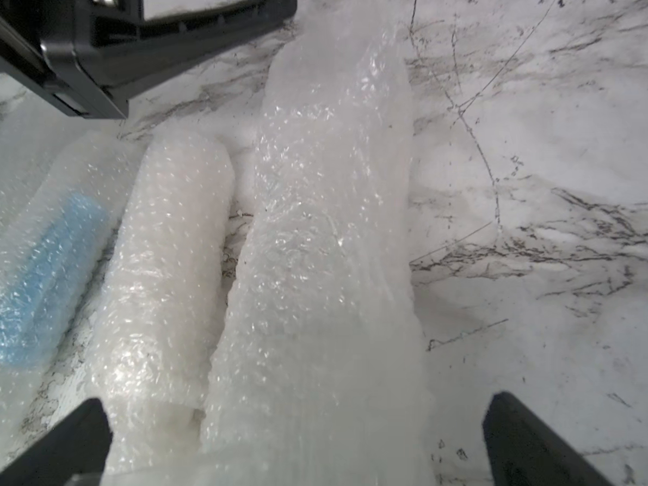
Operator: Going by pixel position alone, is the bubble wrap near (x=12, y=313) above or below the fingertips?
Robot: above
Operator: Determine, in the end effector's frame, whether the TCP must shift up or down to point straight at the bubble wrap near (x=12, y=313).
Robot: down
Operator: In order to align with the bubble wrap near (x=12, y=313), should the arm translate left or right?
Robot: left
